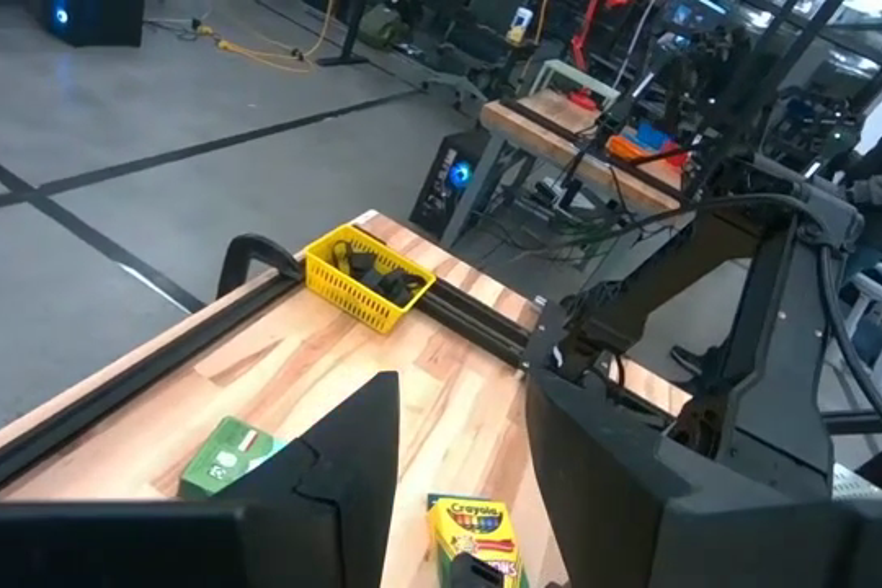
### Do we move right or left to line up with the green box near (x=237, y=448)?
left

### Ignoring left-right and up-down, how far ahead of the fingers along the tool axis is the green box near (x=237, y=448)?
about 11.2 inches

